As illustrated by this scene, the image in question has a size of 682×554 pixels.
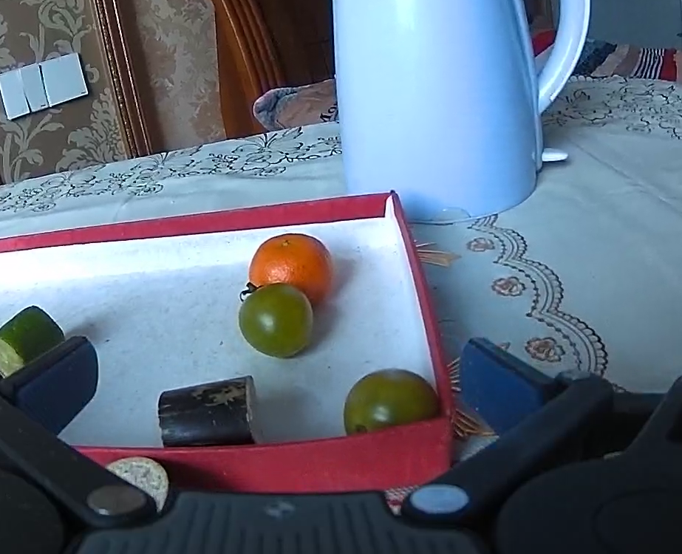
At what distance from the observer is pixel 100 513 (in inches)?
2.15

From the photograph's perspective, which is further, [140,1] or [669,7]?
[669,7]

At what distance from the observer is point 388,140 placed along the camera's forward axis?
1.195 ft

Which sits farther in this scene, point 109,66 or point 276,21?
point 276,21

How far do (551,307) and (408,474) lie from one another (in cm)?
12.8

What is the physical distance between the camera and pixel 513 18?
0.335m

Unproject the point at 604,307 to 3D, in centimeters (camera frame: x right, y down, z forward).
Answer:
(13.3, 1.9, 25.5)

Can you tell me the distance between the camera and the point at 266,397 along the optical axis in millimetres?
234

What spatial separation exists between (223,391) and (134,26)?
1.101 m

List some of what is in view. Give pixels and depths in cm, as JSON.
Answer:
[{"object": "white electric kettle", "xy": [432, 51], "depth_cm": 33.0}, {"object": "dark cylindrical chunk", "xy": [210, 411], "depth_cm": 18.4}, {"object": "round green fruit", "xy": [277, 320], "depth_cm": 24.2}, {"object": "small orange mandarin", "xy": [292, 267], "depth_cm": 27.3}]

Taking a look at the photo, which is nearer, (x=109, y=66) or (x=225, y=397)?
(x=225, y=397)

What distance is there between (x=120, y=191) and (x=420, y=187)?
31.3 cm

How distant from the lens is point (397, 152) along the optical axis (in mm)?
364

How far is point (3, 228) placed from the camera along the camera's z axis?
46.6 centimetres

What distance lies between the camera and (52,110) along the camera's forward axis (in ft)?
3.006

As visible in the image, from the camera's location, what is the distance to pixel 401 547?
0.053 metres

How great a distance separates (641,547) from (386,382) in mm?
141

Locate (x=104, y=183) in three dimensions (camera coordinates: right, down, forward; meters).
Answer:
(-0.255, -0.098, 0.552)
